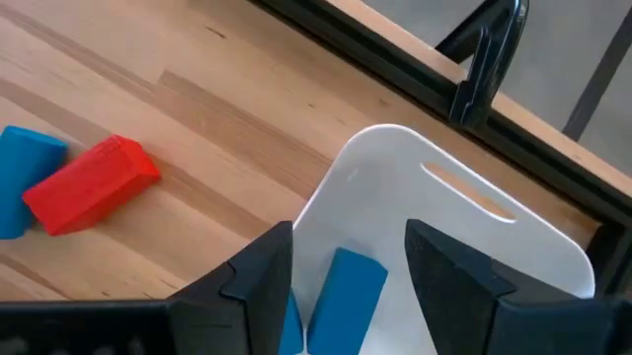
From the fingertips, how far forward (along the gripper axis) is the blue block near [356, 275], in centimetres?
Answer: about 6.8 cm
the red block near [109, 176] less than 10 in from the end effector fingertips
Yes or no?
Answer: yes
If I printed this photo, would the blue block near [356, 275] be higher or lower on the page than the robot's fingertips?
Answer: lower
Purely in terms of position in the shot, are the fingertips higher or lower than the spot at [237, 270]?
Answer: higher
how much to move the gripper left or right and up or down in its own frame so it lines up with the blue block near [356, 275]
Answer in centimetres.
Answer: 1.1 cm right; 6.9 cm down
